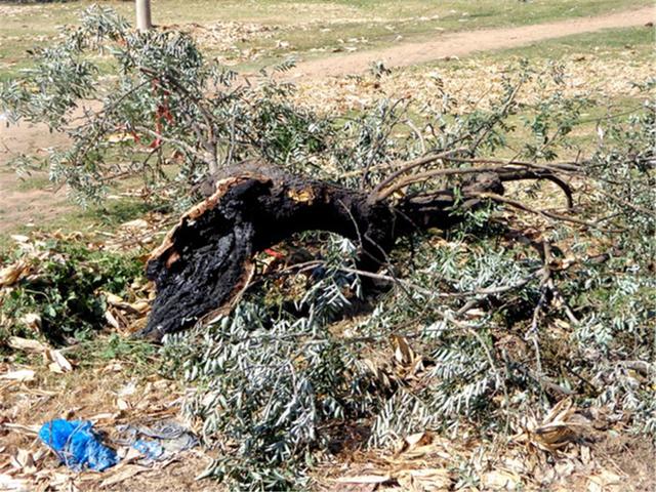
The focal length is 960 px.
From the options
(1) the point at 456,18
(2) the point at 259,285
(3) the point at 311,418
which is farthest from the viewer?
(1) the point at 456,18

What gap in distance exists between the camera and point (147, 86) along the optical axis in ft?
20.3

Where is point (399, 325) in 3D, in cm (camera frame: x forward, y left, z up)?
(448, -33, -37)

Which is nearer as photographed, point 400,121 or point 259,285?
point 259,285

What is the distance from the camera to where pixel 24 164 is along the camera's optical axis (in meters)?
6.88

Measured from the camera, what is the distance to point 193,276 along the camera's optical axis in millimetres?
4930

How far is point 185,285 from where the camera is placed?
16.3ft

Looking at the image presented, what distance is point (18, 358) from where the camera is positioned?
5000mm

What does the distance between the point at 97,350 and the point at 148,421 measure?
2.76 ft

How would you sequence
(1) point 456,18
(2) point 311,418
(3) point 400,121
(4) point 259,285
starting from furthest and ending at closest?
1. (1) point 456,18
2. (3) point 400,121
3. (4) point 259,285
4. (2) point 311,418

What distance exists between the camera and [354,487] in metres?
3.85

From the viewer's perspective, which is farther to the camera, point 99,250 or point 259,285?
point 99,250

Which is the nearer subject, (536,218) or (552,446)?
(552,446)

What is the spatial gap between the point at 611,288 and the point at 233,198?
197cm

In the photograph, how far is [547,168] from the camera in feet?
17.2

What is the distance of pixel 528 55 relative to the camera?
14016 millimetres

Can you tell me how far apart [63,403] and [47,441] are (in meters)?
0.47

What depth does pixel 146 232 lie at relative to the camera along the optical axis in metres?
6.82

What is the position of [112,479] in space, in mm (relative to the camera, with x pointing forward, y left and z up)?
(3949, 887, -958)

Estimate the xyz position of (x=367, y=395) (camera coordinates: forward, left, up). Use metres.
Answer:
(4.27, -0.18, -0.66)

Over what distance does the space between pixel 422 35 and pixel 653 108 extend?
10929 mm

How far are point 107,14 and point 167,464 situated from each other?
131 inches

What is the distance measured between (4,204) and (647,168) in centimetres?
494
